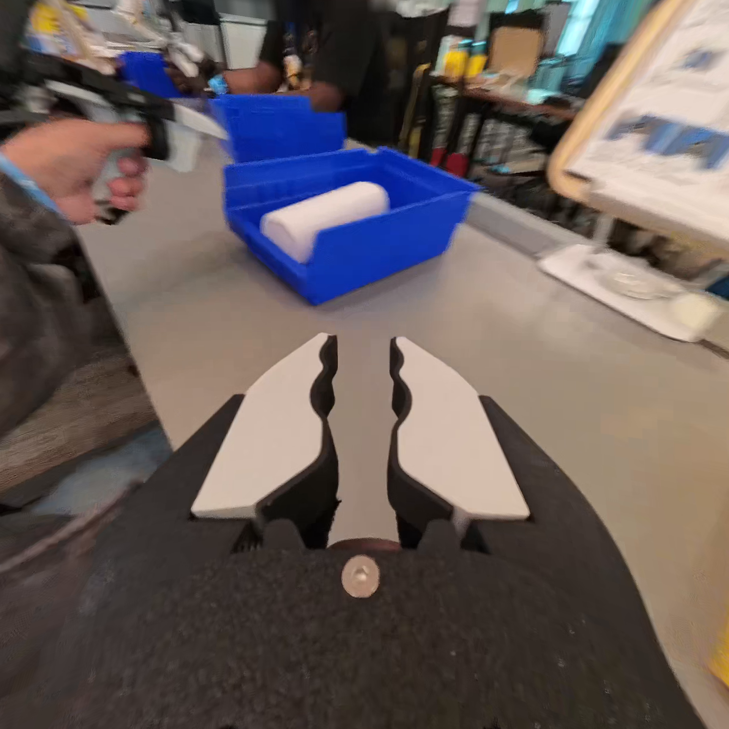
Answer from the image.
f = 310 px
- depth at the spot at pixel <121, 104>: 0.276 m
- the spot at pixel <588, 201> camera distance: 0.402 m
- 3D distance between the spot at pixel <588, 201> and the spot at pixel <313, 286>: 0.379 m
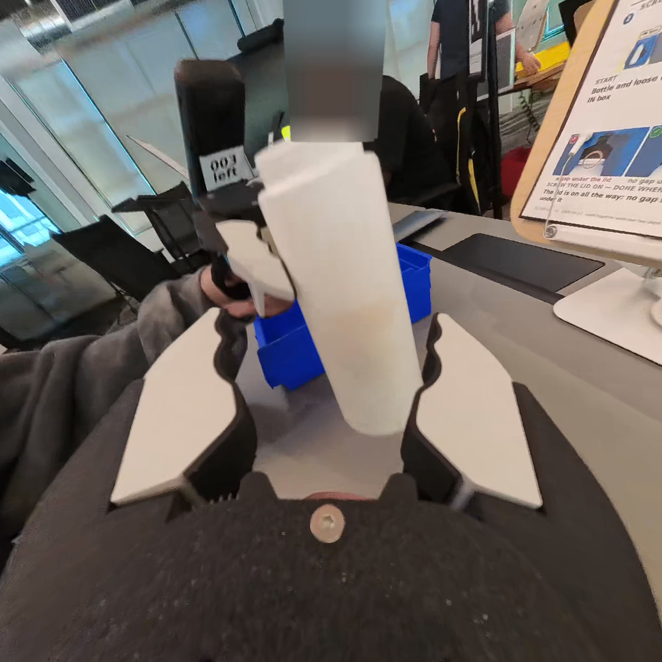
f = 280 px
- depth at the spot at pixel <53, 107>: 3.649 m
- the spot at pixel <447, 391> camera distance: 0.081 m
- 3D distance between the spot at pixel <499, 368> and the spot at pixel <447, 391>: 0.023 m
